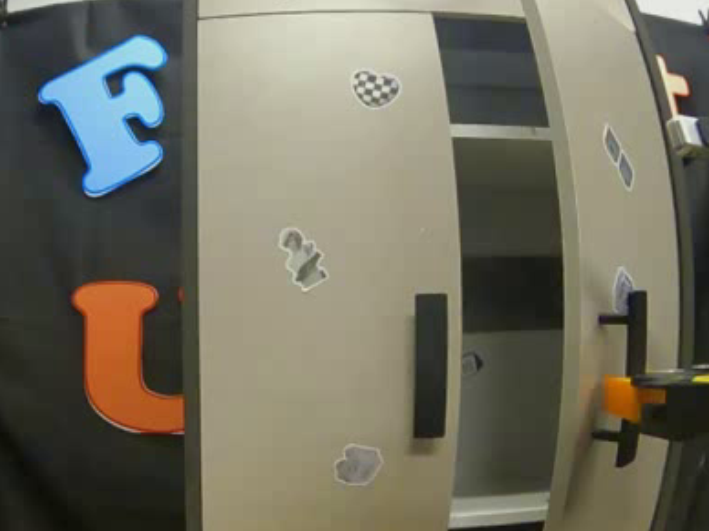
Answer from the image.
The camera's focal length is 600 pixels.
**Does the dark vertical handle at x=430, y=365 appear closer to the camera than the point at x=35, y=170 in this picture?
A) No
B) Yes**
B

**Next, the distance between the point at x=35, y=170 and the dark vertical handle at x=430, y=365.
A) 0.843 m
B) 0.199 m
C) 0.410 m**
A

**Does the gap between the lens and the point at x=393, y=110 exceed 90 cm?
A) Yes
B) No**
B

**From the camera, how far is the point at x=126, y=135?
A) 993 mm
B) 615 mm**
A

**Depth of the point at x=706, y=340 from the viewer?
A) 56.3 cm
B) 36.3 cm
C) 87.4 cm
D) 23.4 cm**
C

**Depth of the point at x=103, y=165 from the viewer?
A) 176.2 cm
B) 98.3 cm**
B

